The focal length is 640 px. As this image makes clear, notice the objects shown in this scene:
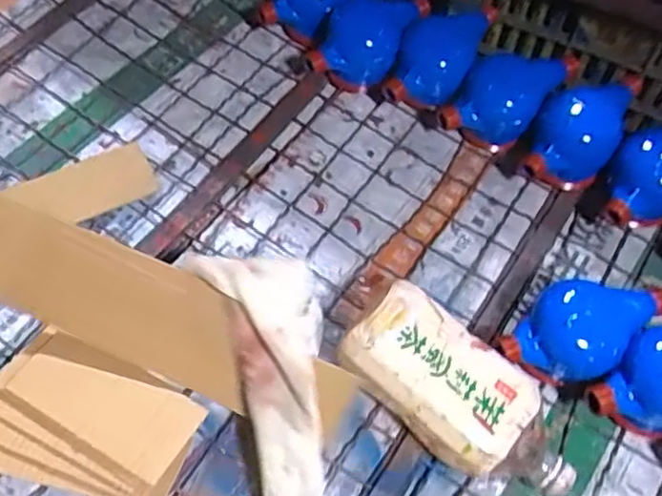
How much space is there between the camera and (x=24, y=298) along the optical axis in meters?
0.519

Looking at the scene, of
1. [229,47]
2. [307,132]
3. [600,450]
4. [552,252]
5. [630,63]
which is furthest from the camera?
[630,63]

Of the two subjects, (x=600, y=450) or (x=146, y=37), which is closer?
(x=600, y=450)

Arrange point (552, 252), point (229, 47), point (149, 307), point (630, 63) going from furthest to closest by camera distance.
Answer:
point (630, 63) → point (229, 47) → point (552, 252) → point (149, 307)

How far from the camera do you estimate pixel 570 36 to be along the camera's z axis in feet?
2.985

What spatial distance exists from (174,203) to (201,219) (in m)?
0.036

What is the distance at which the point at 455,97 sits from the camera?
69.2cm

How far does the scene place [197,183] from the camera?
684 millimetres

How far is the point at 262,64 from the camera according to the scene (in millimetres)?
778

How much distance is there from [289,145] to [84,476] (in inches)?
15.22

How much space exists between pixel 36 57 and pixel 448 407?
633mm

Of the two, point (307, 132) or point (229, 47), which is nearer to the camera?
point (307, 132)

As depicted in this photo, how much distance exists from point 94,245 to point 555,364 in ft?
1.298

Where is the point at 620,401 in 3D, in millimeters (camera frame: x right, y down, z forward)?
(239, 126, 532)

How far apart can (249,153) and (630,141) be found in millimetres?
391

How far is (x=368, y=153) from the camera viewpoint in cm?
71.7

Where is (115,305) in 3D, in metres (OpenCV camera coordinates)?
(-0.170, 0.046, 0.509)

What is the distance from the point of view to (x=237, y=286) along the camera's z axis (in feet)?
1.645

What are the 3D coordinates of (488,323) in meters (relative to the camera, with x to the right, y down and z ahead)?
(0.151, 0.072, 0.616)

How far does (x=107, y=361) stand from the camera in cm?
53.8

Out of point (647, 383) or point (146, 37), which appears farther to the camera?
point (146, 37)

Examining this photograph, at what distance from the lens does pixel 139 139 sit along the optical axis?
28.16 inches

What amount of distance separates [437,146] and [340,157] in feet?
0.367
